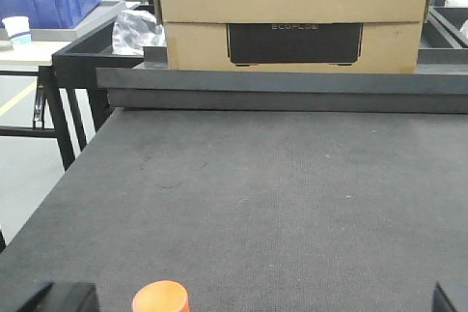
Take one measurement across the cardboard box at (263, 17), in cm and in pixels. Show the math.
True size ≈ 45.8 cm
Opposite edges: (161, 17), (424, 17)
Size in pixels = 424 − 161 = 263 px
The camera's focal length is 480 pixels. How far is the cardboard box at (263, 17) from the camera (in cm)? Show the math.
Depth = focal length × true size ÷ size in pixels = 480 × 45.8 ÷ 263 = 83.6 cm
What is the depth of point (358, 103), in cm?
88.6
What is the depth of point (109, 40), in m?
1.544
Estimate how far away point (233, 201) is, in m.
0.655
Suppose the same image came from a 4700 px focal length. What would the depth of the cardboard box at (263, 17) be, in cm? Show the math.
Depth = focal length × true size ÷ size in pixels = 4700 × 45.8 ÷ 263 = 818.5 cm
